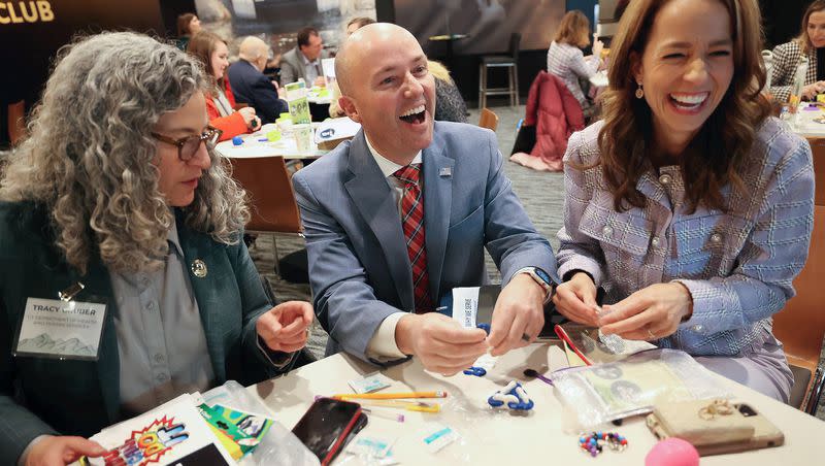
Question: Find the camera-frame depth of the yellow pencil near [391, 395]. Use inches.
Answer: Roughly 37.6 in.

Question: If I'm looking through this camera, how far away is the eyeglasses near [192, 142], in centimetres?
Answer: Roughly 100.1 cm.

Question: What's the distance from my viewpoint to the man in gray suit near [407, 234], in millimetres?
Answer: Roughly 1282 mm.

